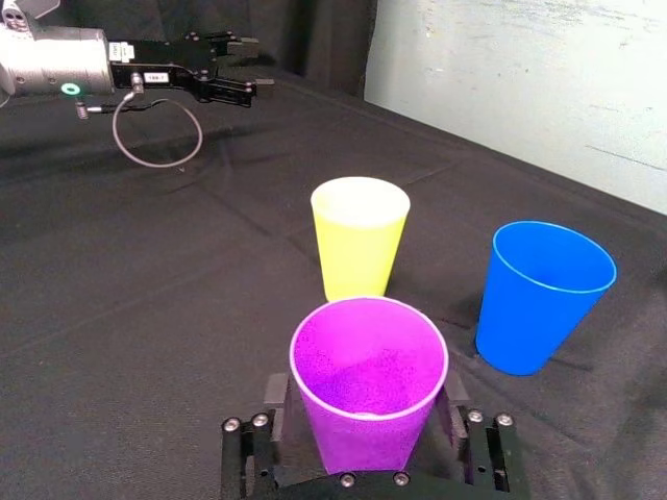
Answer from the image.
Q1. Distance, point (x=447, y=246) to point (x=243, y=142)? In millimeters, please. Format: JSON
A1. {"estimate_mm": 319}

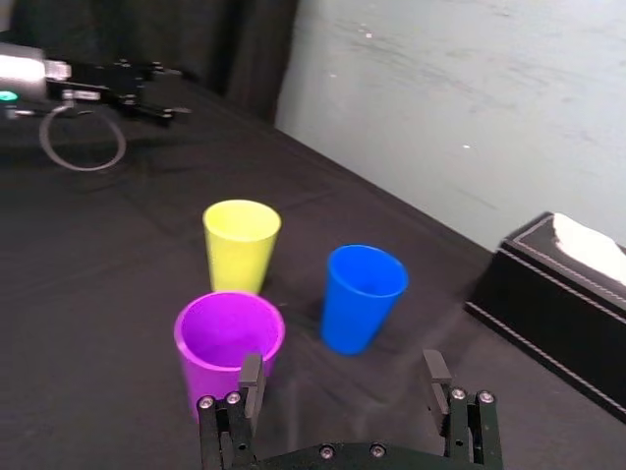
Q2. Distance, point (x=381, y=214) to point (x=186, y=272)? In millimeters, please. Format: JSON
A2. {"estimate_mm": 294}

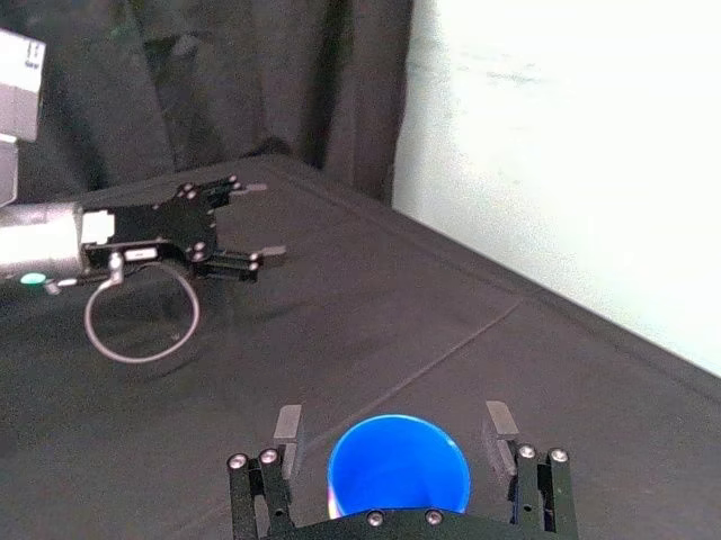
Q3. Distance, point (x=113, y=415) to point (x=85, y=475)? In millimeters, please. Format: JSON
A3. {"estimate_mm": 51}

